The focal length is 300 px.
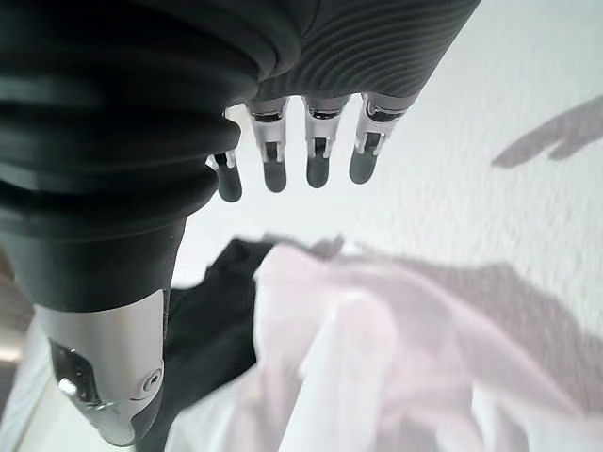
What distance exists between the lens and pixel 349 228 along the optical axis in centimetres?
28.7

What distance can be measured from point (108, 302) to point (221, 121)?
0.143 ft

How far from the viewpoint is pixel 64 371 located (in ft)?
0.22

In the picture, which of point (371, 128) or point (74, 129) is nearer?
point (74, 129)

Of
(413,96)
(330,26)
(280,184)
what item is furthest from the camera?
(280,184)

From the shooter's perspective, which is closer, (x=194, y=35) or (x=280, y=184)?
(x=194, y=35)

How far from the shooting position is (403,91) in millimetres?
95

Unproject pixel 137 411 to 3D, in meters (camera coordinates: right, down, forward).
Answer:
(-0.040, 0.045, 0.080)

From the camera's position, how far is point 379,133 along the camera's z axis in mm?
139

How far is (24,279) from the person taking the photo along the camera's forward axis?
0.184 ft

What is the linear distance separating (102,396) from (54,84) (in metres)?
0.07

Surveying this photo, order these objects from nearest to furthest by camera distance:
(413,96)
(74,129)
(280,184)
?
1. (74,129)
2. (413,96)
3. (280,184)

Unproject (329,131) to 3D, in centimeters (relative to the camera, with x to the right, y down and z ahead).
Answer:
(2.0, -5.2, 14.3)

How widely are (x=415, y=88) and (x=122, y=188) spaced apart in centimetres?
8.9

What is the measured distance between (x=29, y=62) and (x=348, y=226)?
0.27 metres

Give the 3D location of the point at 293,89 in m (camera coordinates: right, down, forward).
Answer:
(0.002, -0.045, 0.089)

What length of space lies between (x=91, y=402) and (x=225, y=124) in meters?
0.07

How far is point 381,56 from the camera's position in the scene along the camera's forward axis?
0.08 metres

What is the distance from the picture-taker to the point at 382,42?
72 millimetres

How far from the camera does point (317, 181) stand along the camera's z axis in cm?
17.3

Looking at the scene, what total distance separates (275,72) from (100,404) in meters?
0.09

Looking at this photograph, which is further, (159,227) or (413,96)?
(413,96)

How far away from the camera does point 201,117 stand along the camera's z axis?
0.183 feet
